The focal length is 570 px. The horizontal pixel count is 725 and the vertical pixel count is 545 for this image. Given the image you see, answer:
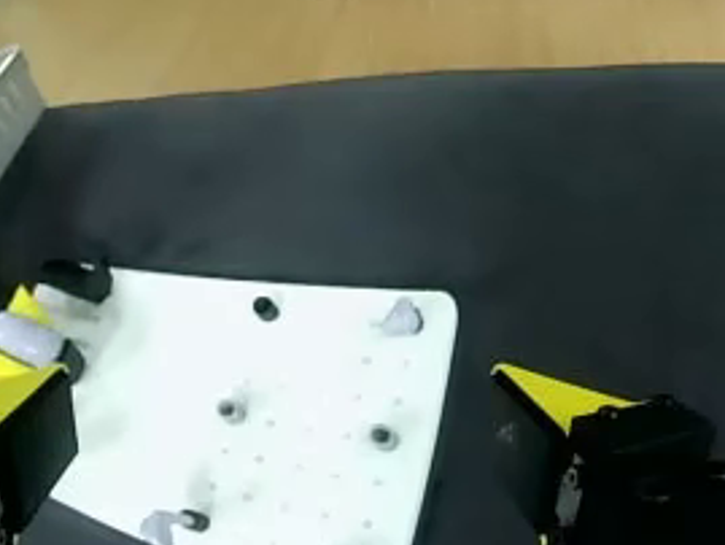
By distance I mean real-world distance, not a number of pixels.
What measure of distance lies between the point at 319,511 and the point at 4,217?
406 millimetres

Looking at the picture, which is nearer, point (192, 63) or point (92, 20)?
point (192, 63)

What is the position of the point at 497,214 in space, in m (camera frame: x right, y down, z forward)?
(0.076, -0.031, 0.316)

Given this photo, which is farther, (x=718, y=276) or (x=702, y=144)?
(x=702, y=144)

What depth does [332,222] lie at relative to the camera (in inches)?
13.65

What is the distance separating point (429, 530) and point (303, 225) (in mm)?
198

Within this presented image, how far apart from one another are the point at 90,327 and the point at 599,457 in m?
0.346

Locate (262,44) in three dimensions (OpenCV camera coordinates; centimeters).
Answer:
(-33.3, -77.0, 180.7)

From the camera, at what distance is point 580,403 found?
0.302ft

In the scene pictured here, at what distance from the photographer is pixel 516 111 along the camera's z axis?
350 mm

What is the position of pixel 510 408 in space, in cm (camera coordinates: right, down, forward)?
(2.8, 2.6, 10.4)

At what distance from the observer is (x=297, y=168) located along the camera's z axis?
38.0 cm

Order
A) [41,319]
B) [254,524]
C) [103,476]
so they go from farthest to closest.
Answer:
[41,319]
[103,476]
[254,524]

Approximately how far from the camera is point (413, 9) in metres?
1.685

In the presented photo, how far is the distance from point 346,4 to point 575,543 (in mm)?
1973

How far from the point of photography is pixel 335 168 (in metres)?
0.370

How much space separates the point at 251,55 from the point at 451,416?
69.96 inches

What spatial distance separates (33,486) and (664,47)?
5.335ft

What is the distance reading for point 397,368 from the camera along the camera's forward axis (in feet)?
0.912

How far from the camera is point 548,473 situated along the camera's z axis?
86mm

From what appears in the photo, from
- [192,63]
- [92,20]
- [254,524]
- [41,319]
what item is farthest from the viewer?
[92,20]

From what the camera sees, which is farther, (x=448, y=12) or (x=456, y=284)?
(x=448, y=12)

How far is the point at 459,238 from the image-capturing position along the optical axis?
1.033 ft
